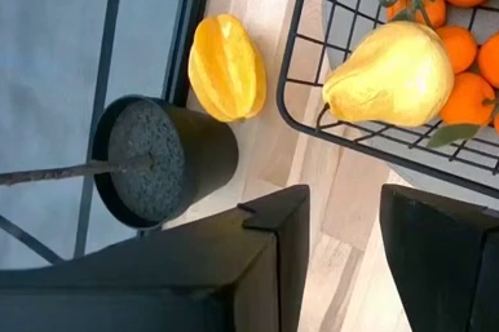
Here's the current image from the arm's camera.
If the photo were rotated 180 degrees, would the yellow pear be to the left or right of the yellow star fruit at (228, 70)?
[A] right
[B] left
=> B
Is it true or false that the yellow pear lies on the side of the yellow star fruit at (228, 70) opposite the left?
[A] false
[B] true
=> B
